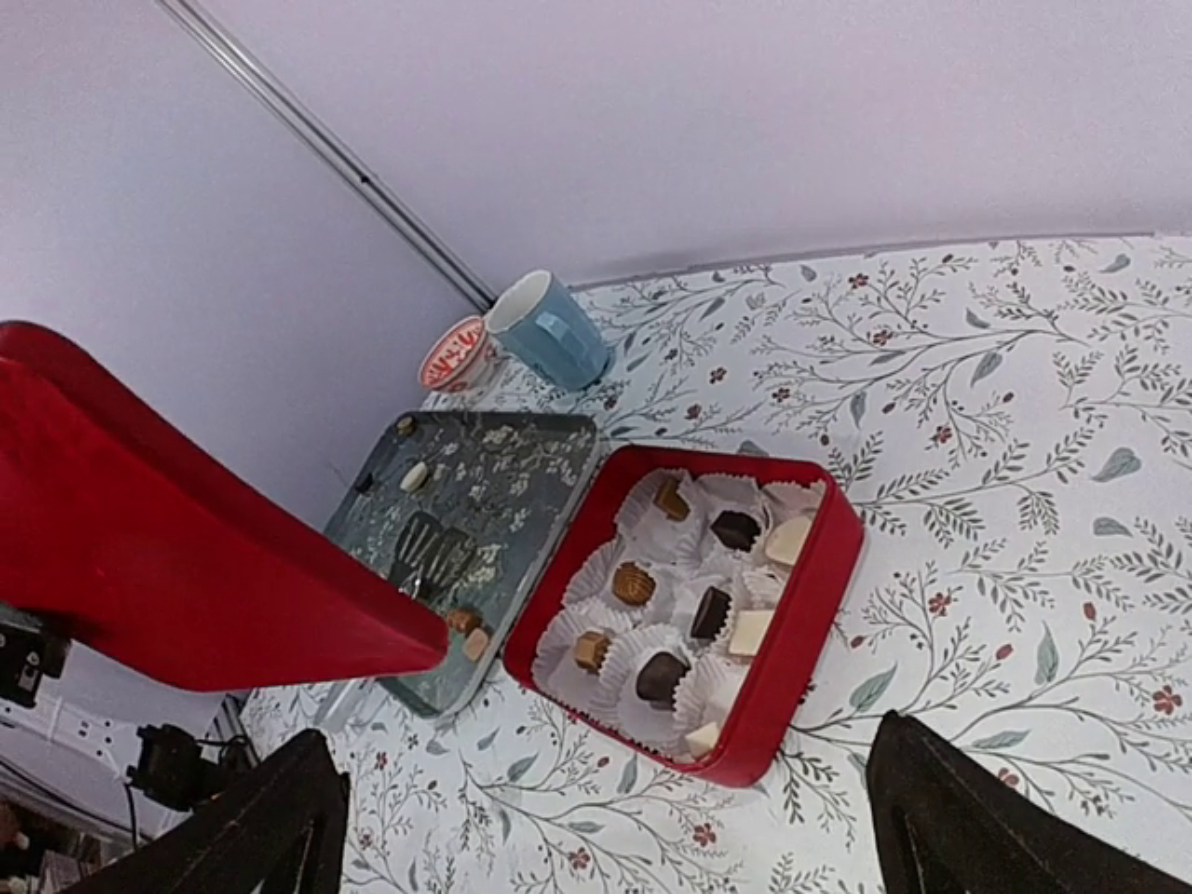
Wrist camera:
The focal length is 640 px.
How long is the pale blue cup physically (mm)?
129

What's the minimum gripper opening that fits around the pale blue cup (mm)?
72

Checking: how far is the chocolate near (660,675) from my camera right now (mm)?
366

